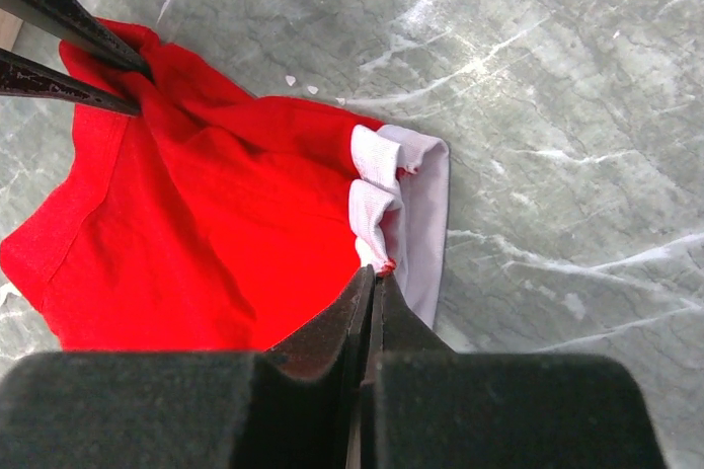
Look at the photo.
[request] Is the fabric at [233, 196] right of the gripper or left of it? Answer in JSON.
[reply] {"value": "left"}
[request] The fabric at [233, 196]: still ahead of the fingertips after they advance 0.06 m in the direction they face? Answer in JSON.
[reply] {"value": false}
